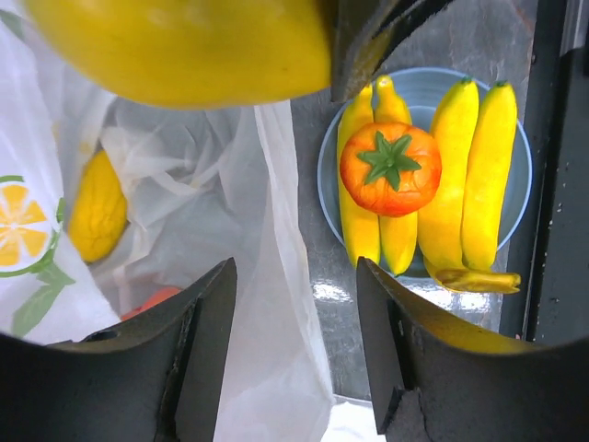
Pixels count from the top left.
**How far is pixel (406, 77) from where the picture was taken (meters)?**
Depth: 0.336 meters.

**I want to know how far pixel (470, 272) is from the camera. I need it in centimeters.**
About 24.8 centimeters.

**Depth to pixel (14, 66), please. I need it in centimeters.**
25.1 centimeters, roughly.

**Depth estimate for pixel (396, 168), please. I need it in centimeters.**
Estimated at 26.6 centimeters.

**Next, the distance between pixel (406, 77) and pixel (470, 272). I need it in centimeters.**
Looks like 19.2 centimeters.

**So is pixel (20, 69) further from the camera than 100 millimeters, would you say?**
Yes.

